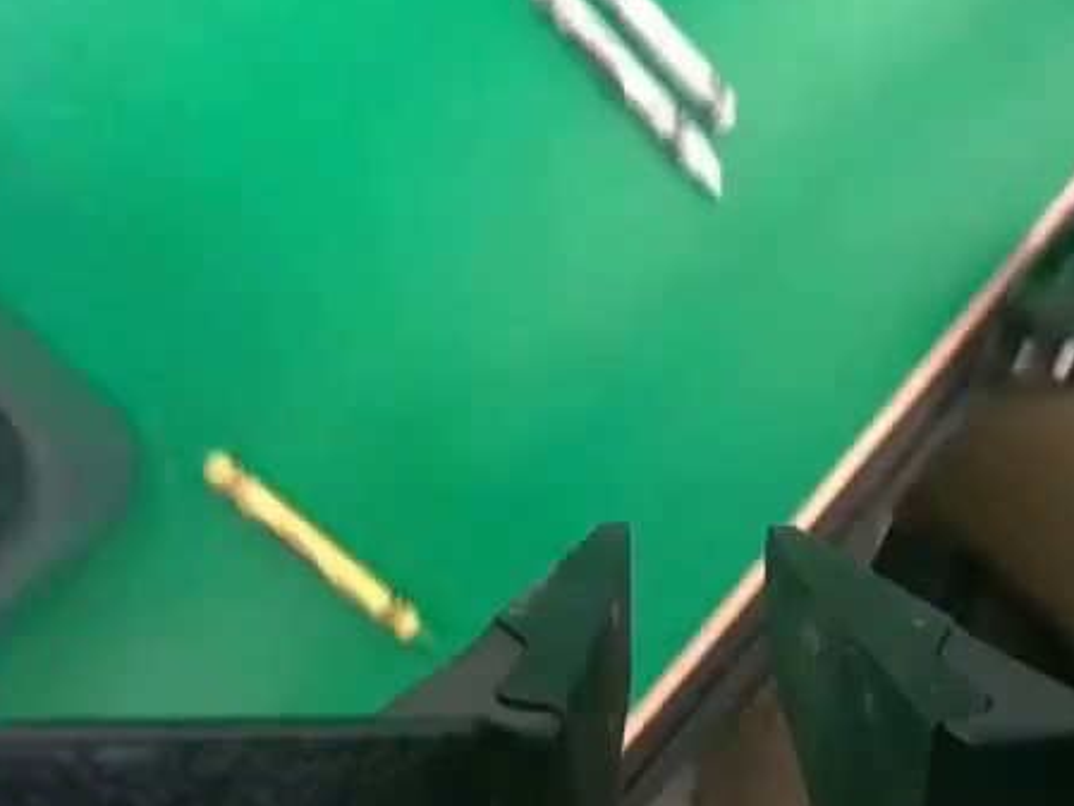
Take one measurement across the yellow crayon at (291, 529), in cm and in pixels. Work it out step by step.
Actual size ≈ 8.4 cm
Edges: (206, 459), (418, 633)
Size in the image = √((418 - 206)² + (633 - 459)²) = 274 px
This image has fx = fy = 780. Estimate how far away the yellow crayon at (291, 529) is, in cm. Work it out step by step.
Distance from the camera = focal length × actual size / size in the image = 780 × 8.4 / 274 = 23.9 cm
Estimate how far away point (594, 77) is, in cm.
26.6
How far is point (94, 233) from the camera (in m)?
0.224
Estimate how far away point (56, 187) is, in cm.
22.1
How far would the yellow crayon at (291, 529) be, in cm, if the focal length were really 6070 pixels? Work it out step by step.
Distance from the camera = focal length × actual size / size in the image = 6070 × 8.4 / 274 = 186.1 cm
